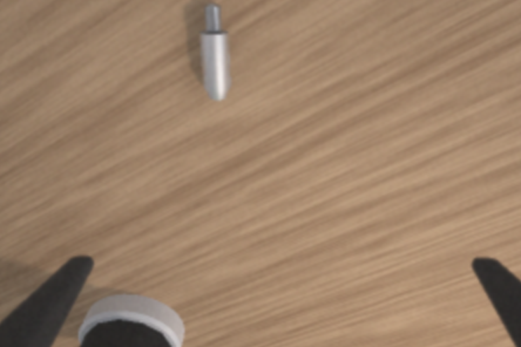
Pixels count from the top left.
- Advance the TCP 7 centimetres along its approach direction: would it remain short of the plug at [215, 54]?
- yes
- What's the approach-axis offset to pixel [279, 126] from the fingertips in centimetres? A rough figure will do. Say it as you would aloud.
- fourteen centimetres
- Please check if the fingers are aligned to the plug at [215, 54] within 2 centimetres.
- no
